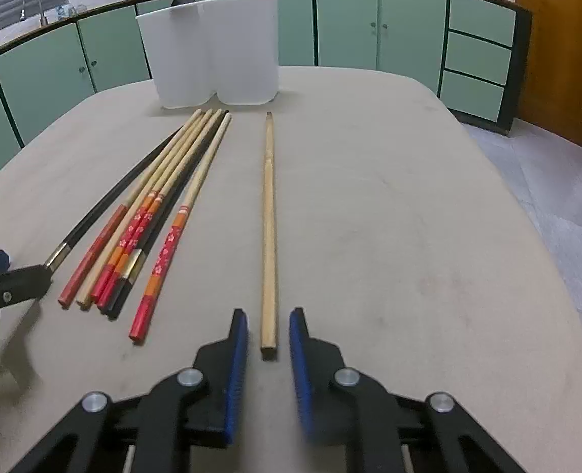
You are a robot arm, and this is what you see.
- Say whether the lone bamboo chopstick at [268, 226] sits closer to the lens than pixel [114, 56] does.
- yes
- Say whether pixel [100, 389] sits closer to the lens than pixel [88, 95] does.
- yes
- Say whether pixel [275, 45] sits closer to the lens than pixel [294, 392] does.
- no
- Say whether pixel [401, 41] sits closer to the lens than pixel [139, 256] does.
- no
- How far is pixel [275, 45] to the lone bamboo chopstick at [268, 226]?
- It's about 22.9 centimetres.
